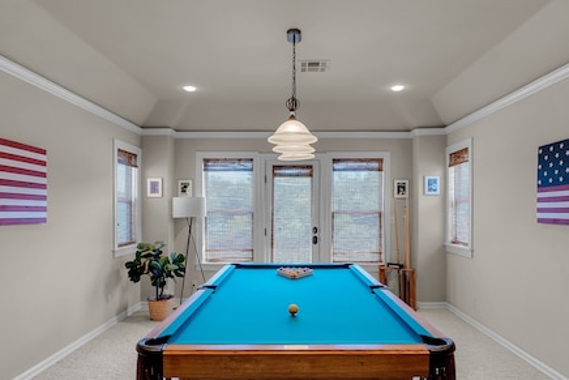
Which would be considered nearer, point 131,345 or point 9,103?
point 9,103

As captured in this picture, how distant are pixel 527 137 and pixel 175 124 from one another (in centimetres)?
417

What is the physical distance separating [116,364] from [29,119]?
7.25ft

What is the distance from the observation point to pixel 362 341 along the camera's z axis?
165cm

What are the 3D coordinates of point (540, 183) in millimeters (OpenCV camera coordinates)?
(2180, -49, 3374)

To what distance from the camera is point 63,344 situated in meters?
3.59

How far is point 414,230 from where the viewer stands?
18.0ft

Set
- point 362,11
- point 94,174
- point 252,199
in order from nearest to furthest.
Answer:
point 362,11
point 94,174
point 252,199

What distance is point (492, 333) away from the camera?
409 centimetres

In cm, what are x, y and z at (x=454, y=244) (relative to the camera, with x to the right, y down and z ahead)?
(221, 72, 511)

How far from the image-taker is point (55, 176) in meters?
3.62

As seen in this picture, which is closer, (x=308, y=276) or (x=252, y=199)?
(x=308, y=276)

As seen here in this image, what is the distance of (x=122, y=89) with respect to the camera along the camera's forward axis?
4.35m

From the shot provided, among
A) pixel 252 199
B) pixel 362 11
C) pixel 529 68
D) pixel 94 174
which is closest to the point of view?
pixel 362 11

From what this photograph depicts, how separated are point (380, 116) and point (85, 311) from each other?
4.27 m

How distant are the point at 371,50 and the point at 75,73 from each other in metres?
2.66

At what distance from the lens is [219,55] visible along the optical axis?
3.68 m

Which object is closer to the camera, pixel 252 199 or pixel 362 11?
pixel 362 11

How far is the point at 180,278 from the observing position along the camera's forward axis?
5.55 meters

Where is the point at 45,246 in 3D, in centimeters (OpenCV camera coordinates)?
(-209, 50, 343)

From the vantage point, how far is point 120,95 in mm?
4442

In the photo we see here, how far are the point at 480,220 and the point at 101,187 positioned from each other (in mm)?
4263

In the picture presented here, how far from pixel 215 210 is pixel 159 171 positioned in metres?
0.95
